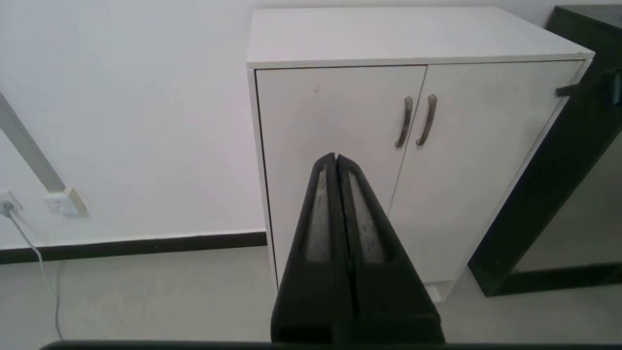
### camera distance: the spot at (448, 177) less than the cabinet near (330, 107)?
no

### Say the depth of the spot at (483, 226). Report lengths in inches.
Depth: 30.5 in.

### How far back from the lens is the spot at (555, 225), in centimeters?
Around 81.2 cm.

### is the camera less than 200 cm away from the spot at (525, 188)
yes

